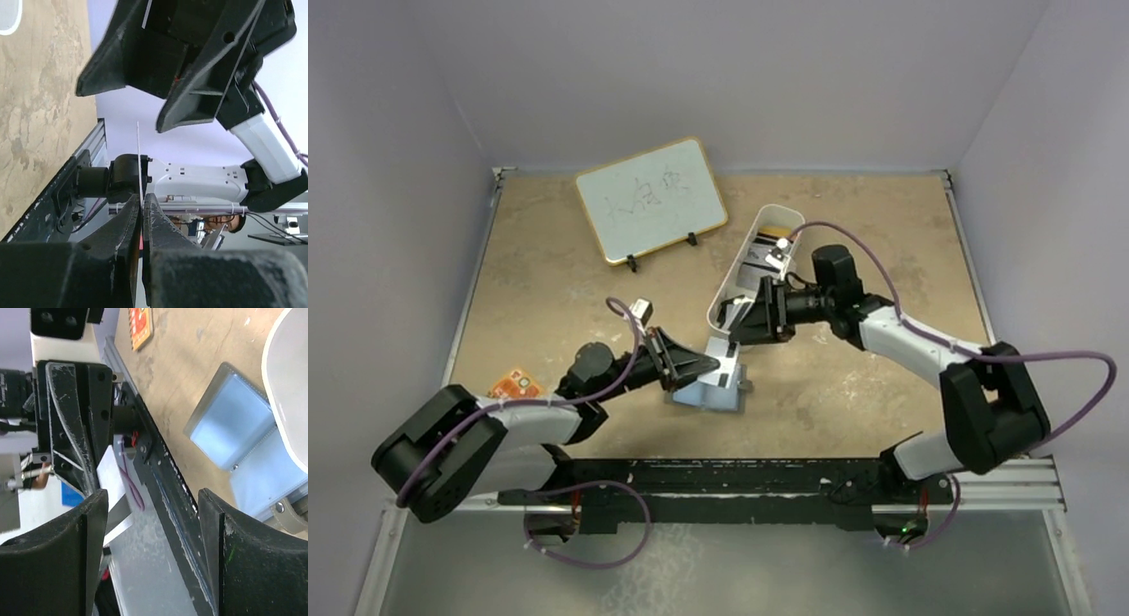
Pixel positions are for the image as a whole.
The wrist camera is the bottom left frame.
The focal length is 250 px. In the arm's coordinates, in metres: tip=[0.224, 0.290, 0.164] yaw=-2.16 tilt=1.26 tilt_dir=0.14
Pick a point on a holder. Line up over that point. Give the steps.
Holder: pixel (247, 449)
Spot straight below the gripper: (295, 477)
Offset right in the image ≈ -0.062 m
Offset up in the image ≈ 0.020 m
Image right, in the arm's axes = (cos(yaw), sin(yaw)) = (cos(-2.16), sin(-2.16)) = (-0.556, -0.831)
Image up, in the arm's axes = (-sin(yaw), cos(yaw)) = (0.831, -0.556)
Move = offset right × image right + offset up × image up = -0.062 × (-0.556, -0.831) + 0.020 × (0.831, -0.556) = (0.051, 0.040) m
Target = tip + move = (0.224, 0.290) + (0.051, 0.040) = (0.275, 0.330) m
Length of the move = √(0.051² + 0.040²) = 0.065 m
Already lined up (within 0.02 m)? 0.065 ≥ 0.02, so no
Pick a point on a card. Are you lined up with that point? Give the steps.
Card: pixel (109, 472)
Spot straight below the gripper: (295, 477)
Offset right in the image ≈ -0.042 m
Offset up in the image ≈ 0.008 m
Image right, in the arm's axes = (cos(yaw), sin(yaw)) = (cos(-2.16), sin(-2.16)) = (-0.556, -0.831)
Image up, in the arm's axes = (-sin(yaw), cos(yaw)) = (0.831, -0.556)
Move = offset right × image right + offset up × image up = -0.042 × (-0.556, -0.831) + 0.008 × (0.831, -0.556) = (0.030, 0.030) m
Target = tip + move = (0.224, 0.290) + (0.030, 0.030) = (0.254, 0.320) m
Length of the move = √(0.030² + 0.030²) = 0.042 m
Lined up (within 0.02 m)? 0.042 ≥ 0.02, so no
